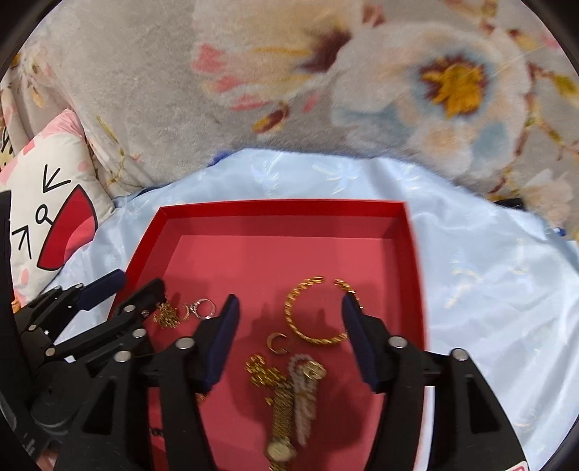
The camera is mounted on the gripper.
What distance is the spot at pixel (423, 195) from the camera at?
Looks like 189 mm.
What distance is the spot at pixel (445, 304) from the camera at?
Looks like 151 mm.
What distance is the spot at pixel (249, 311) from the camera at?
Looks like 181 mm.
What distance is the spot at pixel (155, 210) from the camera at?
Looks like 303 mm.
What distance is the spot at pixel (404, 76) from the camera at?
Looks like 136 mm.
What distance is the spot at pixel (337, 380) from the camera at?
Looks like 138 mm.
